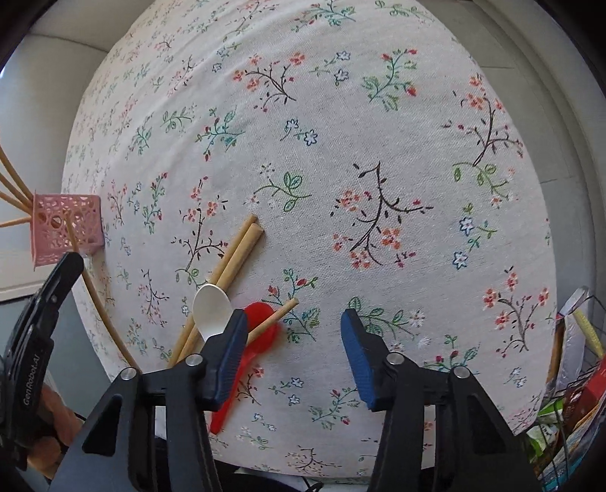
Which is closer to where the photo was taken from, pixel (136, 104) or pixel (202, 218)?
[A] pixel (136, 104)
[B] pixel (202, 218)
B
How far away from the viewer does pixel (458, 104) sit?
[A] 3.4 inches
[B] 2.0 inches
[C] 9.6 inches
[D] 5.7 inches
A
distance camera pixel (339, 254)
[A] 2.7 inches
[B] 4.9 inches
B
